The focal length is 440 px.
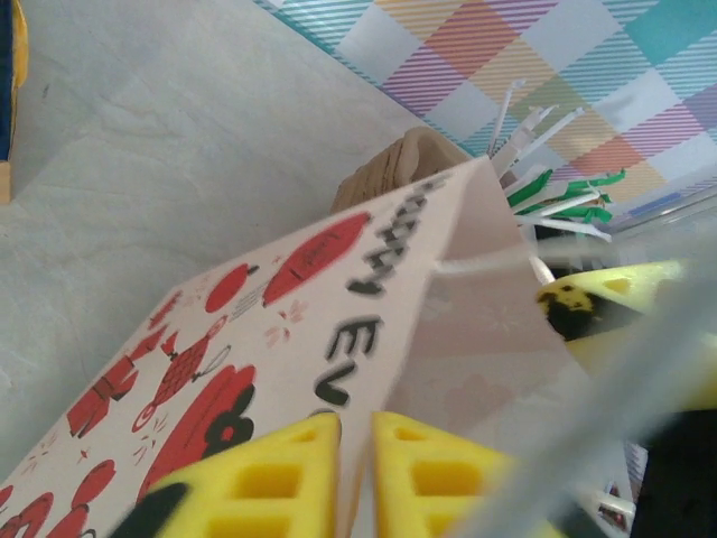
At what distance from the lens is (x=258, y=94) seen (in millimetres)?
484

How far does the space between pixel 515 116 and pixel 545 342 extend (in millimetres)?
603

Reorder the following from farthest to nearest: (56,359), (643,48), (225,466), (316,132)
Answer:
(643,48)
(316,132)
(56,359)
(225,466)

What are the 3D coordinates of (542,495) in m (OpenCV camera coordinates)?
(0.026, 0.031, 0.060)

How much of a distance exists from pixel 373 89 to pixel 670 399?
579 millimetres

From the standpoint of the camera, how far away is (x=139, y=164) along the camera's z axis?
375 mm

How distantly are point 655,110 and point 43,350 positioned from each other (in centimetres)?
81.0

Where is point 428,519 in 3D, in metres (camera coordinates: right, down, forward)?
(0.010, 0.032, 0.055)

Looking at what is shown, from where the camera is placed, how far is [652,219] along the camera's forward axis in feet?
2.807

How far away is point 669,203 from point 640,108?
0.902 ft

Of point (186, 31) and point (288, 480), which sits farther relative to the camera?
point (186, 31)

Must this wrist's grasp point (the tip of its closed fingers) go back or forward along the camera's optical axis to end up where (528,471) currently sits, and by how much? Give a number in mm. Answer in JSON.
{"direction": "back", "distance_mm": 27}

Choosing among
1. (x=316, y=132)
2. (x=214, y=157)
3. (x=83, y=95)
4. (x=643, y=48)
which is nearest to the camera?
(x=83, y=95)

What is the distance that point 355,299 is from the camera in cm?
13.1

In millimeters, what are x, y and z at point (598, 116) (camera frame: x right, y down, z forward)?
(379, -237, 670)

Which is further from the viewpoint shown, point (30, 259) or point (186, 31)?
point (186, 31)

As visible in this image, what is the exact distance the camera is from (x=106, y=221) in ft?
1.128

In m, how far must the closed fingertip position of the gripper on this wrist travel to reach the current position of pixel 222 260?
0.324

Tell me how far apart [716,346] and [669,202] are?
0.901m

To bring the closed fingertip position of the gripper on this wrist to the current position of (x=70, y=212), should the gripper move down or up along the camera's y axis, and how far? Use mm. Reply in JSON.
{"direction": "up", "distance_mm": 79}

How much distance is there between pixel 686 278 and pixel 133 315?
0.337 m

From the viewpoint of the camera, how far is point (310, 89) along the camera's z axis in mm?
539

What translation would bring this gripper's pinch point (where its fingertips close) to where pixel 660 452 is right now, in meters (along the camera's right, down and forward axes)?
(0.102, 0.025, 0.052)

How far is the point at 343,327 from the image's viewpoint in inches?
4.87

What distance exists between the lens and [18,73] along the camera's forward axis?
11.88 inches

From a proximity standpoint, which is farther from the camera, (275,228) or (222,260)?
(275,228)

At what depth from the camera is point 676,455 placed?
0.462ft
